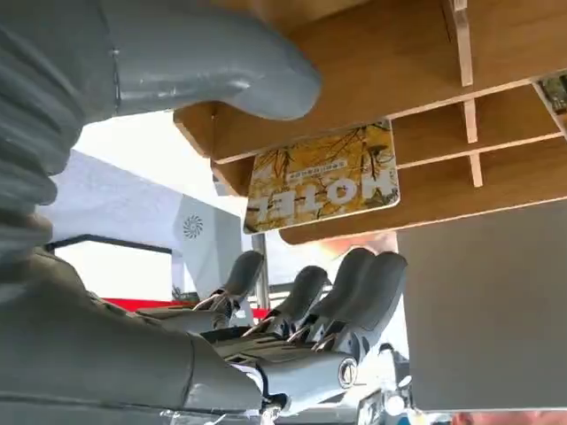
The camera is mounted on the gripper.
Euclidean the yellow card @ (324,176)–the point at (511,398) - 19.9 cm
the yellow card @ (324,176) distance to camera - 13.3 cm
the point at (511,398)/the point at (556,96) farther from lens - the point at (511,398)
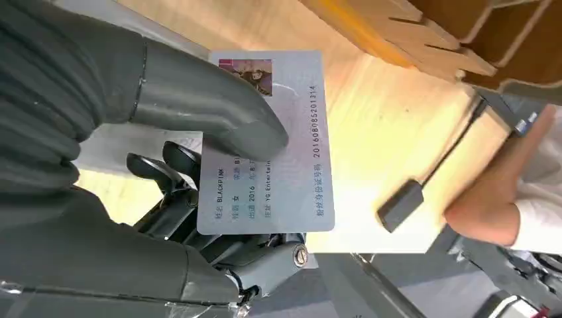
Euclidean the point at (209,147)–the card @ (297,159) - 4.0 cm
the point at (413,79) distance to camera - 31.5 cm
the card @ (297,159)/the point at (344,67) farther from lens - the point at (344,67)
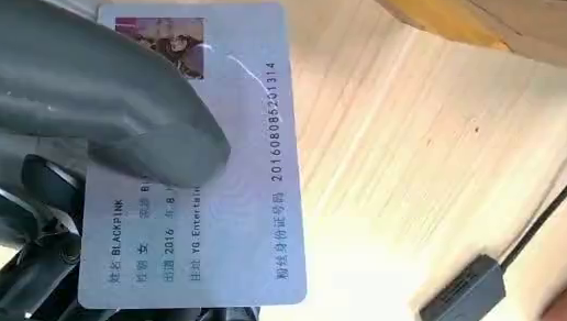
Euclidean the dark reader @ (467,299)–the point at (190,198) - 31.6 cm
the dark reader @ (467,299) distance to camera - 37.7 cm
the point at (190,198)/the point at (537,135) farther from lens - the point at (537,135)
